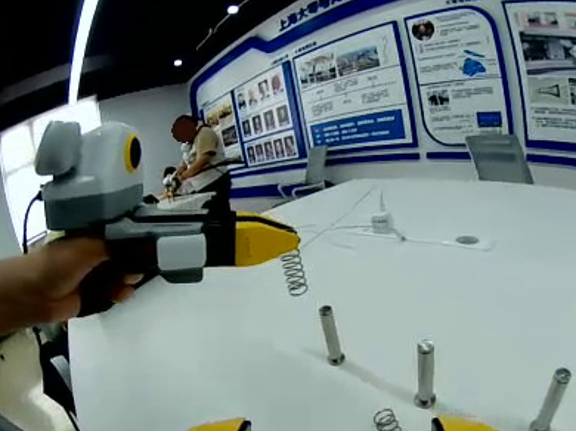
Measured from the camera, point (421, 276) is 0.382 m away.
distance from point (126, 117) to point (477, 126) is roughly 4.428 m
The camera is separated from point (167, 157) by 4.522 m.
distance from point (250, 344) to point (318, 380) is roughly 0.106 m
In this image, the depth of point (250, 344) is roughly 0.325 m.
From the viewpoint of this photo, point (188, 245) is 0.178 m away.
